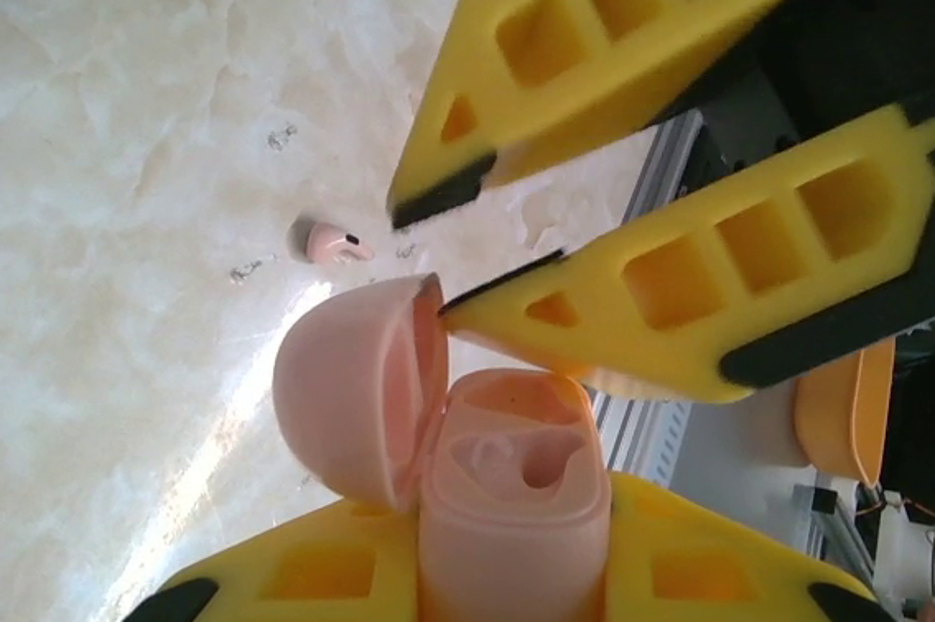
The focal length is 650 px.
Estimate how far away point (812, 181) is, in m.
0.084
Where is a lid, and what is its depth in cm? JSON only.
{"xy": [361, 366], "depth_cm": 7.1}
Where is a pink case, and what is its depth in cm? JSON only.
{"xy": [496, 453], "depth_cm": 7.7}
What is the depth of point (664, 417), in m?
0.485
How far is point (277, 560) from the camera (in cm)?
7.0
